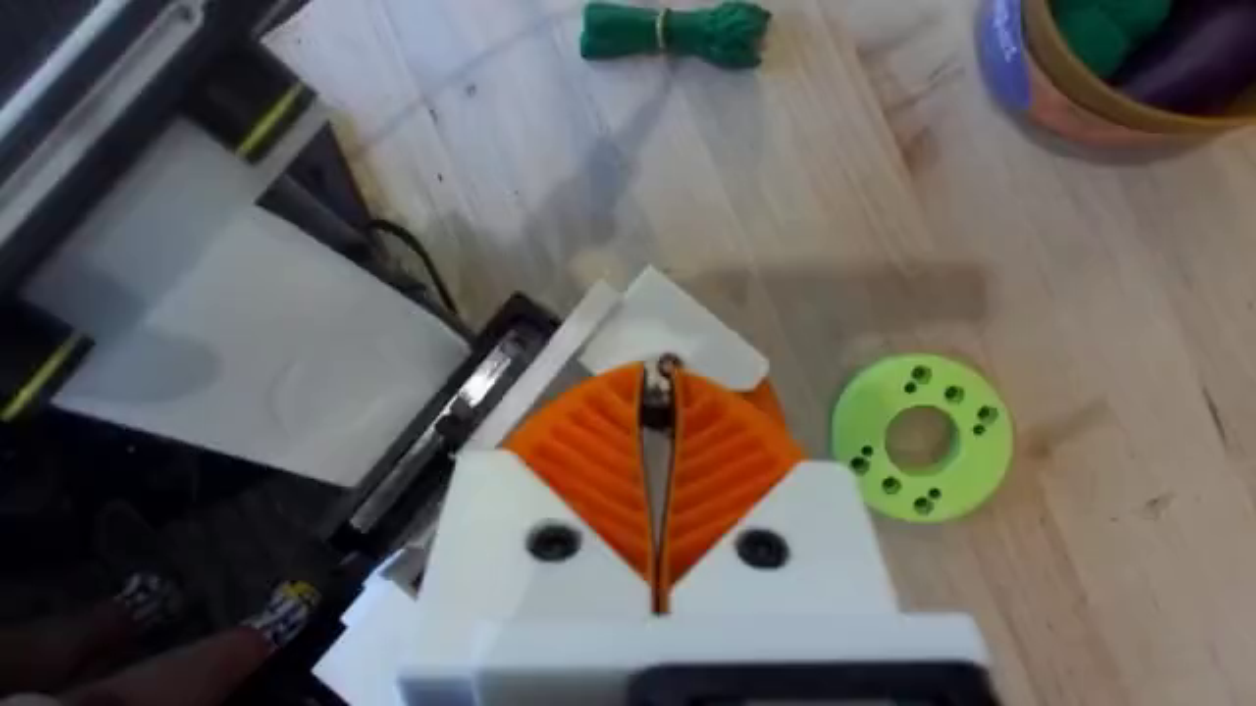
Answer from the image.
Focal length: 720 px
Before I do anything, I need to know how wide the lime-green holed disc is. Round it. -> ~9cm
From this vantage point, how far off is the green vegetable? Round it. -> ~38cm
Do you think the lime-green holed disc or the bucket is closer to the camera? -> the bucket
